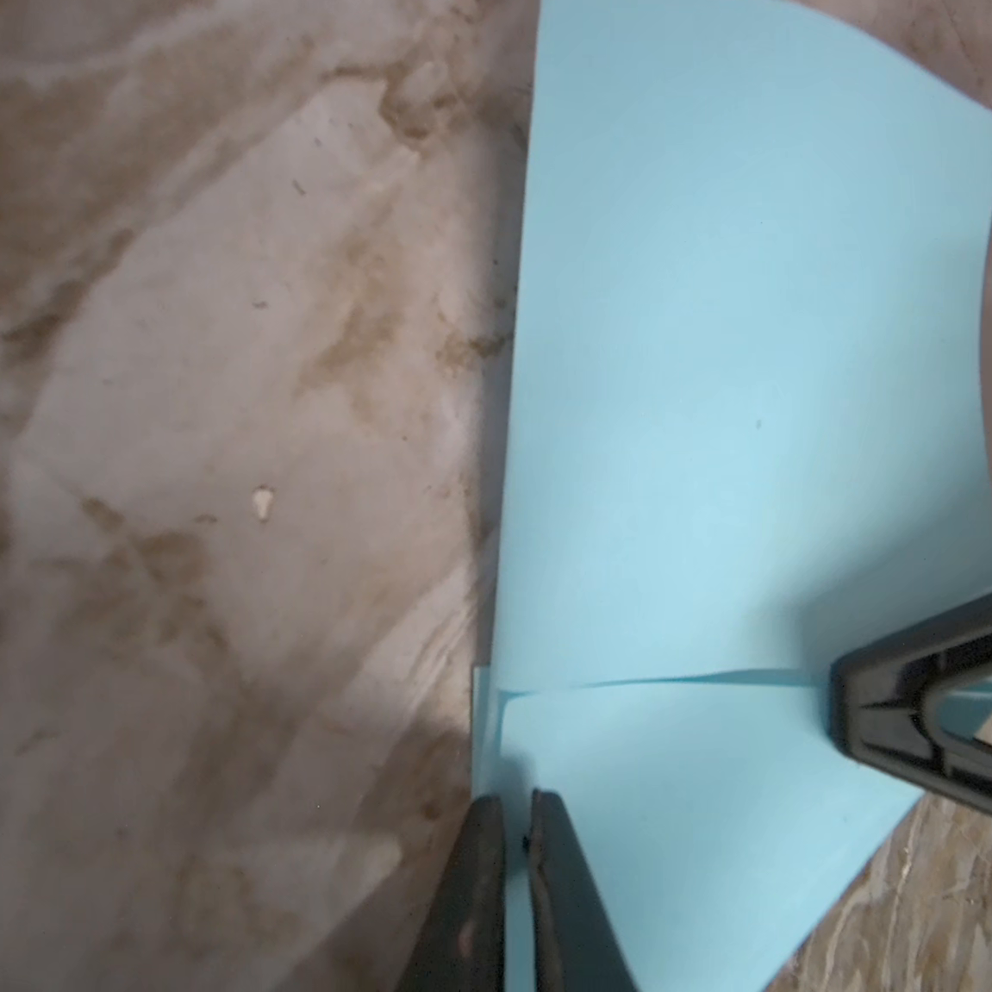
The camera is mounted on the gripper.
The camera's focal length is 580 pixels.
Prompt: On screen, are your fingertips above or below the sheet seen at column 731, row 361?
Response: below

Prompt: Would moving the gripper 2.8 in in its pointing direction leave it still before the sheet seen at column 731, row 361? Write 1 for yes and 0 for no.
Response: 0

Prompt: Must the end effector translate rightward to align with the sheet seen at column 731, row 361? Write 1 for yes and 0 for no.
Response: 1

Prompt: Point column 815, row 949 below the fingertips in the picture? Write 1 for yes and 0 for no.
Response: 1

